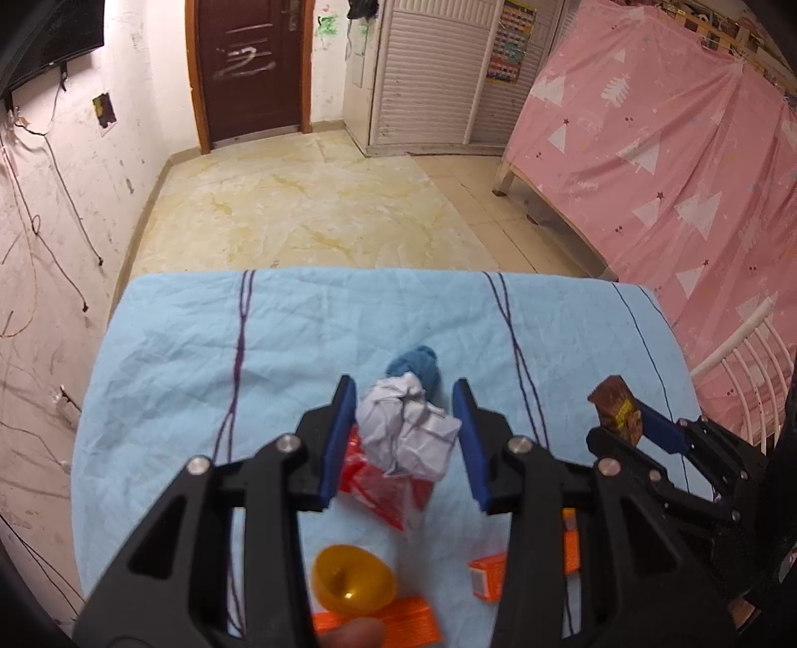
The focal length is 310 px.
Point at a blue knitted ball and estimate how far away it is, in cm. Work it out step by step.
Location: (419, 361)
Opposite edges: (398, 356), (440, 379)
Apparent size = √((440 − 398)² + (379 − 356)²) = 48 px
Actual size ≈ 2.9 cm
Depth = focal length × actual size ÷ apparent size = 310 × 2.9 ÷ 48 = 18.7 cm
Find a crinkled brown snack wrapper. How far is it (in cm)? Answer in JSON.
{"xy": [612, 399], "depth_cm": 13.7}
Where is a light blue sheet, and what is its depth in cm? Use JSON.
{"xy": [159, 395], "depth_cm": 15.4}
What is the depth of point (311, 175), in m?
1.657
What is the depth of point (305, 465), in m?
0.073
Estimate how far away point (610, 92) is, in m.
0.883
